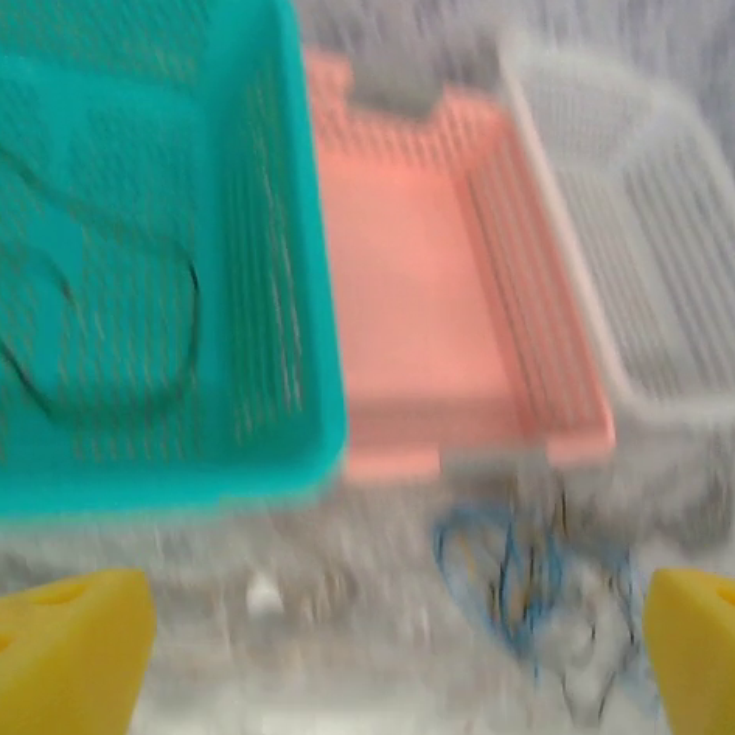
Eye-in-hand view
Q1. Before grasping the teal basket at pixel <117, 482>, does the gripper need to go left? (yes/no)
A1. yes

